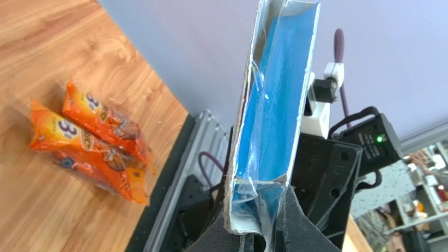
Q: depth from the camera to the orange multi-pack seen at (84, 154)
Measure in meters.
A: Looks like 0.399 m.
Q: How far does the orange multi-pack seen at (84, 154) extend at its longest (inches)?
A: Estimated 6.3 in.
